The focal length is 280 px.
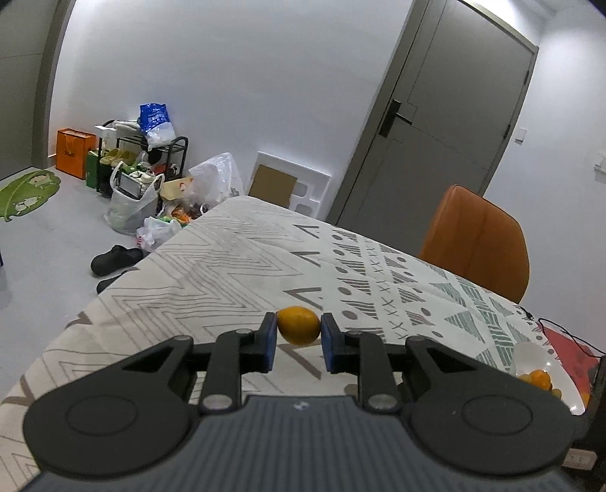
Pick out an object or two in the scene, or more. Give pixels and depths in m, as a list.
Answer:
- bowl [530, 354]: 0.300 m
- orange chair [475, 238]: 0.741 m
- grey door [447, 125]: 1.382 m
- small orange fruit [298, 324]: 0.129 m
- rack [183, 149]: 1.578 m
- patterned tablecloth [235, 273]: 0.297 m

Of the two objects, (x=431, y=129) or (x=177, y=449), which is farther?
(x=431, y=129)

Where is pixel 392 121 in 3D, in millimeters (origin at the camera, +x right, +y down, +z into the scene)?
(527, -750, 1427)

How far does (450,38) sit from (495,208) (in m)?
1.201

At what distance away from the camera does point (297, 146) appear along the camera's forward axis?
1.565 m

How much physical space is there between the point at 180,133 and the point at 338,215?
1.153 metres

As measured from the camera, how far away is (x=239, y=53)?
1316 millimetres

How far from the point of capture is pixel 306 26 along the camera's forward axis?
1.210 metres

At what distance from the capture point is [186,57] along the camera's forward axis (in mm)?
1333

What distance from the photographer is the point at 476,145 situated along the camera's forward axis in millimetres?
1405

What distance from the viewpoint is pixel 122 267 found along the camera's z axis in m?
1.157

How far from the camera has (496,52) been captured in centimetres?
108.9

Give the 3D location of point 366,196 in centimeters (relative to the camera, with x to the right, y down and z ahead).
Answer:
(39.8, -34.3, 165.4)

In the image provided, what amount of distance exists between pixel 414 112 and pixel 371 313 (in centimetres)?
149.2

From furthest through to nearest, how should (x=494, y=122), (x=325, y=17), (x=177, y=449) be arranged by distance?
(x=494, y=122) → (x=325, y=17) → (x=177, y=449)

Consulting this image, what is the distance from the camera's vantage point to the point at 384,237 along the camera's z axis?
1.757 meters

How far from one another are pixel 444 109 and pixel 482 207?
966 millimetres
